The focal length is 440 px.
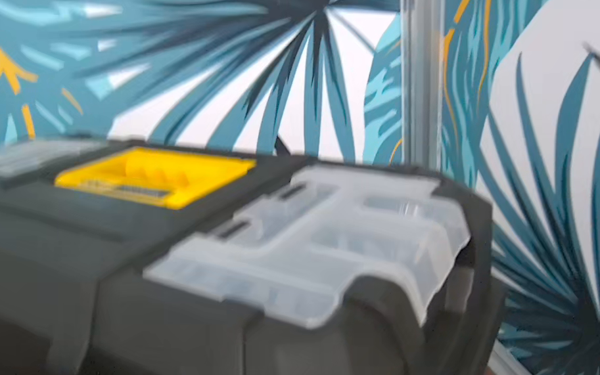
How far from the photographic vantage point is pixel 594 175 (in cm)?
29.6

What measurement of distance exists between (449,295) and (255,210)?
0.327 ft

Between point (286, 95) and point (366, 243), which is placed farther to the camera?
point (286, 95)

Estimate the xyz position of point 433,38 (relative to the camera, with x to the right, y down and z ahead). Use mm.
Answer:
(145, -146, 484)

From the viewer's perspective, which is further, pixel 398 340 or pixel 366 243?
pixel 366 243

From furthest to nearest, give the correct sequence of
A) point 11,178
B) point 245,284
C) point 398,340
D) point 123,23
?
point 123,23 > point 11,178 > point 245,284 > point 398,340

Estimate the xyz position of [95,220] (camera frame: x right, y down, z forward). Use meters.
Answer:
(-0.097, 0.017, 0.225)

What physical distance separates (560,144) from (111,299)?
32.0 centimetres

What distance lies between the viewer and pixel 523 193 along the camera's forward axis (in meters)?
0.38

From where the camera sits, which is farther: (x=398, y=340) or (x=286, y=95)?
(x=286, y=95)

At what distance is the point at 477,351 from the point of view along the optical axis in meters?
0.20

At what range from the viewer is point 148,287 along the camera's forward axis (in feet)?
0.53

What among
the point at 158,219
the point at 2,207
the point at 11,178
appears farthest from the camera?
the point at 11,178

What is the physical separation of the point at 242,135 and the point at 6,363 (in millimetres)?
335

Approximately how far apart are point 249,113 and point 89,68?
153 millimetres

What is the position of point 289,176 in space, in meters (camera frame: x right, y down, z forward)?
(-0.004, -0.004, 0.254)

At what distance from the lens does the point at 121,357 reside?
0.15 metres

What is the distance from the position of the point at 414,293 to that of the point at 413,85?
1.302ft

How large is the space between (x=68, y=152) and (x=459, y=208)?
29.9cm

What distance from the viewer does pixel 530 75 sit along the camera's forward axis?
0.35 meters

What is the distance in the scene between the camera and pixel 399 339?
131mm

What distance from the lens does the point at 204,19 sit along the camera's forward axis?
0.47 metres

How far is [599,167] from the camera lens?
29.0 centimetres
